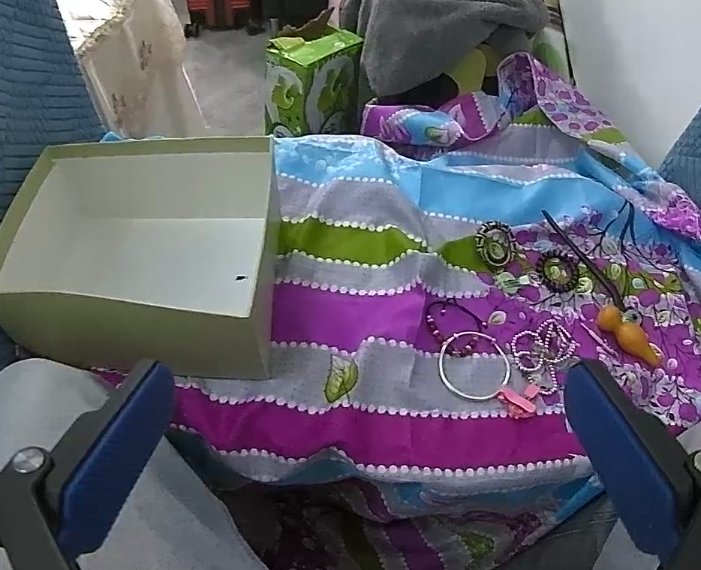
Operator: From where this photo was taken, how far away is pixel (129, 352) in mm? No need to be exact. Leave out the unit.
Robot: 340
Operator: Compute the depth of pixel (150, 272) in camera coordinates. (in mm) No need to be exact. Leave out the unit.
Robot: 428
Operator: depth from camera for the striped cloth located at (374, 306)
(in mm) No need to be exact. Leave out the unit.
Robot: 416
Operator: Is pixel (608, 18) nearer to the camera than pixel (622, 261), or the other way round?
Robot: pixel (622, 261)
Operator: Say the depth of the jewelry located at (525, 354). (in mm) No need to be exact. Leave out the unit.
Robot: 402
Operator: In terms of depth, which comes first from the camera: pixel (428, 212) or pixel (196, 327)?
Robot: pixel (196, 327)
